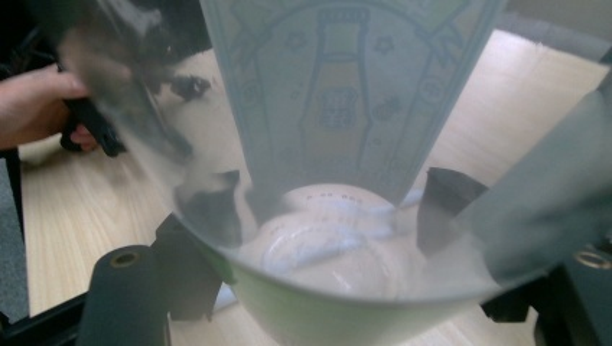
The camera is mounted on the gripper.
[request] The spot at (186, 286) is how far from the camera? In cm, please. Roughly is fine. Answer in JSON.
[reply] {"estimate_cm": 8}
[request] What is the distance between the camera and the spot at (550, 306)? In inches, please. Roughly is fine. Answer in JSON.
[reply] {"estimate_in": 3}
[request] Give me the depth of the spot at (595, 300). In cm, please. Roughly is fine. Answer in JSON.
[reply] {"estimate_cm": 6}
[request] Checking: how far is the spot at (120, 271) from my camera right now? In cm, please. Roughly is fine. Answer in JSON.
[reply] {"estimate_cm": 6}
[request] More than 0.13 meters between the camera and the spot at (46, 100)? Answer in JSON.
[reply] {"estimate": true}
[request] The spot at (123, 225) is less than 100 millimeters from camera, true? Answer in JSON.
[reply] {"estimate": false}
